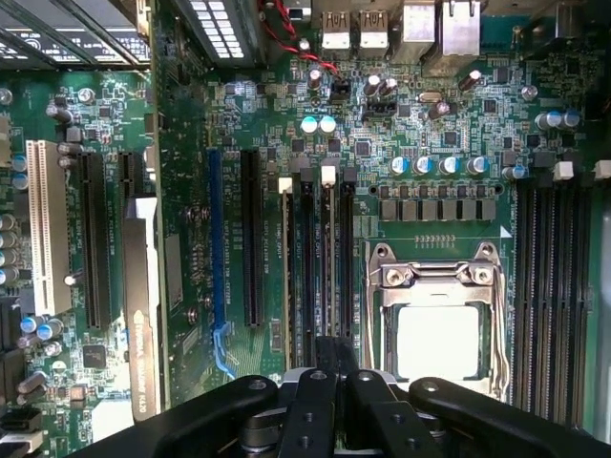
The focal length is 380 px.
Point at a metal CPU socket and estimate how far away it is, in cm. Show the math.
Pixel: (439, 325)
Edge pixels: (380, 321), (504, 320)
Size in the image = sqrt((504 - 380)^2 + (321 - 320)^2) = 124 px
Physical size: about 6.7 cm
Depth = focal length * physical size / size in the image = 380 * 6.7 / 124 = 20.5 cm
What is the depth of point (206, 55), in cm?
17.6
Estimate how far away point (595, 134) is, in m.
0.20
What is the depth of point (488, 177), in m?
0.20
